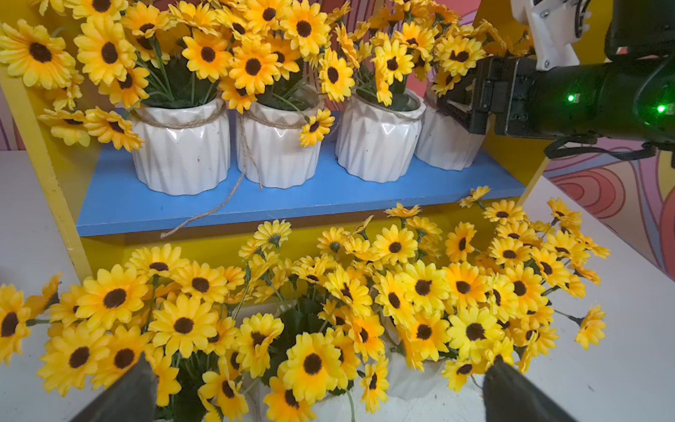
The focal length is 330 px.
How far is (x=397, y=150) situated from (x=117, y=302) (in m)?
0.28

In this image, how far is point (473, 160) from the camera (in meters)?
0.43

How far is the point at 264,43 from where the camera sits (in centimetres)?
25.4

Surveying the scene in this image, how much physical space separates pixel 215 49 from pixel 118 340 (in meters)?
0.20

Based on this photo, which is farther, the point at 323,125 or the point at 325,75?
the point at 323,125

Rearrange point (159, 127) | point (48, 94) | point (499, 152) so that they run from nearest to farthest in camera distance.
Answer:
point (48, 94) → point (159, 127) → point (499, 152)

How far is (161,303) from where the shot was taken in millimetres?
208

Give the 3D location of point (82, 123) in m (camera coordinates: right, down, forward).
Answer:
(-0.172, -0.056, 0.211)

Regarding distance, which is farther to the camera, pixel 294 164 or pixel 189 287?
pixel 294 164

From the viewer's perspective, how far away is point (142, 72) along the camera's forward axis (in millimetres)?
221

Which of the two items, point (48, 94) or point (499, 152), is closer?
point (48, 94)

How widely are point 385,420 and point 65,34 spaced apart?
41.0cm

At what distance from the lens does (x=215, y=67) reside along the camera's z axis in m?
0.25

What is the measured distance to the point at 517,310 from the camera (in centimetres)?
29.8

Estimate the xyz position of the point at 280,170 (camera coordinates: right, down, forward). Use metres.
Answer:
(-0.058, -0.038, 0.327)

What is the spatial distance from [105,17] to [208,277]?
16.7cm

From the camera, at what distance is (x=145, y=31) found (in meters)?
0.22

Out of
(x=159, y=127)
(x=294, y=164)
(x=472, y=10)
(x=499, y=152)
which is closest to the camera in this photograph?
(x=159, y=127)

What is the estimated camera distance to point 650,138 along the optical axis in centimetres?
25.1

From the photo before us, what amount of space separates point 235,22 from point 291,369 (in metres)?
0.23

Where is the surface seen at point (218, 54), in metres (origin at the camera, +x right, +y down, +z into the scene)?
(-0.094, -0.115, 0.249)

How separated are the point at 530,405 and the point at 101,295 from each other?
21.2 cm

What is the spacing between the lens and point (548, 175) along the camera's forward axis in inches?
34.20
